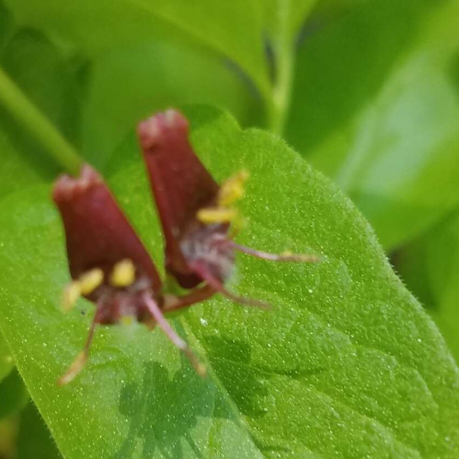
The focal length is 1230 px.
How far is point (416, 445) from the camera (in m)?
0.093
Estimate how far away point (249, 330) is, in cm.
9.9
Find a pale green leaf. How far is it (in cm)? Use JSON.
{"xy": [265, 434], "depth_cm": 9.8}
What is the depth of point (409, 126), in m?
0.133
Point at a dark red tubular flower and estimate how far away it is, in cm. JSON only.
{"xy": [108, 263], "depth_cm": 9.2}
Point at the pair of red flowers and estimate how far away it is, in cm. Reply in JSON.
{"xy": [126, 253], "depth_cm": 9.1}
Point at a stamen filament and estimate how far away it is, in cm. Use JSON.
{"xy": [275, 254], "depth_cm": 9.7}
